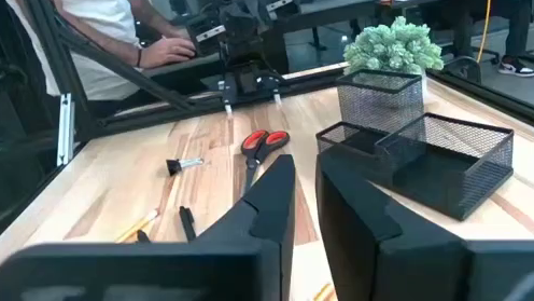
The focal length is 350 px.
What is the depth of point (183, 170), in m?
0.530
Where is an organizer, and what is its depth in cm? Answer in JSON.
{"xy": [380, 95], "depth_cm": 43.5}
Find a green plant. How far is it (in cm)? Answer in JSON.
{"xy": [394, 49], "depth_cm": 53.6}
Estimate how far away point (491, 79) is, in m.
2.786
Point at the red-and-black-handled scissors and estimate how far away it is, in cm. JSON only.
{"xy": [263, 140], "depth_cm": 55.5}
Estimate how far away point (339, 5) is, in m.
1.033
